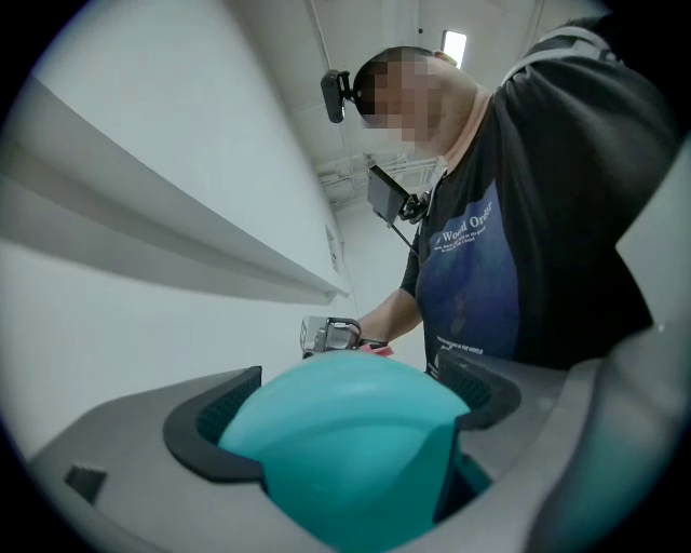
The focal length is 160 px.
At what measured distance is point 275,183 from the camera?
35.09 inches

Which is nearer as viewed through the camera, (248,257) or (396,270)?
(248,257)

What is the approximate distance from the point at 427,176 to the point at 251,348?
11.455 ft

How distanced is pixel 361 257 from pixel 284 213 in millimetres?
1771

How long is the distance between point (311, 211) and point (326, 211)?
1041mm

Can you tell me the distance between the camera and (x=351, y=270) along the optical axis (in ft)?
8.376

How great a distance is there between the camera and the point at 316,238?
166.7cm

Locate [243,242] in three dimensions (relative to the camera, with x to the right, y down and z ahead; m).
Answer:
(-0.388, -0.122, 0.537)

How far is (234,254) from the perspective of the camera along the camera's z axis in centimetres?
60.2

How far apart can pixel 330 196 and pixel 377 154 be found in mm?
1081

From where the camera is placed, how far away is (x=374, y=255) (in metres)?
2.560

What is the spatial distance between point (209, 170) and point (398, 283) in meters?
2.435

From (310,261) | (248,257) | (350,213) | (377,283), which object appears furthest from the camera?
(350,213)

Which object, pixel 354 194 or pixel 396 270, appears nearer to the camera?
pixel 396 270

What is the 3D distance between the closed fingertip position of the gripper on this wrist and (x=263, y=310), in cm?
75.0

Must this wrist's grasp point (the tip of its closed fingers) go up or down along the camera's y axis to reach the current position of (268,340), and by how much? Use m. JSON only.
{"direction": "down", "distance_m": 0.245}

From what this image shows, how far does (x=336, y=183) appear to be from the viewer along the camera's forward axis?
2570 millimetres

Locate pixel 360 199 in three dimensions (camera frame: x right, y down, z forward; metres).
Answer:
(0.209, -1.375, 2.783)

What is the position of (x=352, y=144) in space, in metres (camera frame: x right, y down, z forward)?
(0.055, -1.813, 1.896)

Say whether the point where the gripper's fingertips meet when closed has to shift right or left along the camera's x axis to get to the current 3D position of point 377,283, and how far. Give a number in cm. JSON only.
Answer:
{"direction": "right", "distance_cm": 43.3}

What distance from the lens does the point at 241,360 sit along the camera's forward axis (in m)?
0.479

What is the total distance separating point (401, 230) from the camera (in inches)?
102.15

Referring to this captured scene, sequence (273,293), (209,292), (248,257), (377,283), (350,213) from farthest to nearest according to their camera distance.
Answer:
(350,213), (377,283), (273,293), (248,257), (209,292)

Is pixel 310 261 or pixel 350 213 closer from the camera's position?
pixel 310 261

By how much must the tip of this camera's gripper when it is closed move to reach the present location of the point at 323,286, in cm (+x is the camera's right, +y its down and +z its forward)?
(-29.9, 8.0, 176.0)

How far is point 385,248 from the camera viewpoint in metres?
2.557

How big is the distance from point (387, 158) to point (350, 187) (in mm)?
828
